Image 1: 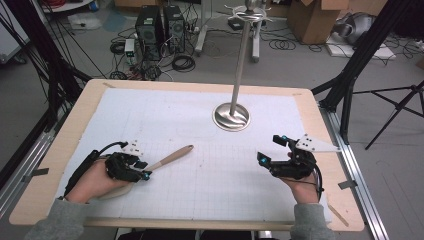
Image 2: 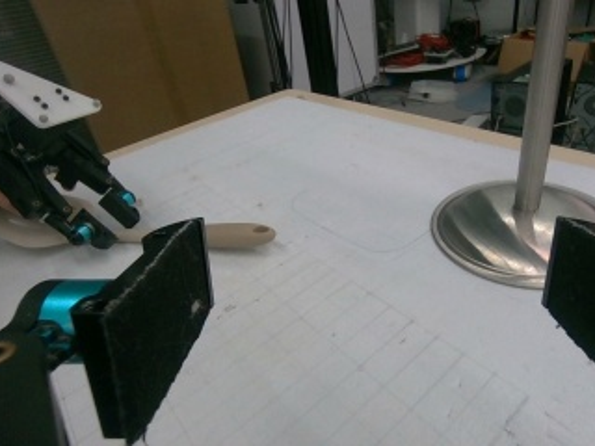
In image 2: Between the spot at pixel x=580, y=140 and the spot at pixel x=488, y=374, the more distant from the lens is the spot at pixel x=580, y=140.
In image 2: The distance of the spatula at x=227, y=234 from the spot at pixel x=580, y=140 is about 165 centimeters.
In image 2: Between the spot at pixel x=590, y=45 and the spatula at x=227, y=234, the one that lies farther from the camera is the spot at pixel x=590, y=45.
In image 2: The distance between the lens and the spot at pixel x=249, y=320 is 28 centimeters.
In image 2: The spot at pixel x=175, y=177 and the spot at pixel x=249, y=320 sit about 29 centimeters from each other.
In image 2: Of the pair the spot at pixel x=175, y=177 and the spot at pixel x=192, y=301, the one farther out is the spot at pixel x=175, y=177.
